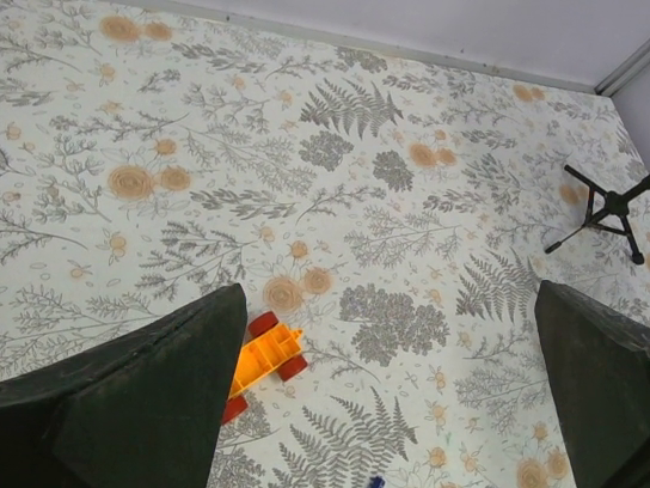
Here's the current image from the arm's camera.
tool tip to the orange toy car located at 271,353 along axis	129mm
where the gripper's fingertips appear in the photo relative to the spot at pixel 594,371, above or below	above
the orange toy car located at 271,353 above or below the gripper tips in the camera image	below
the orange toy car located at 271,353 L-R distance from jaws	left 112mm
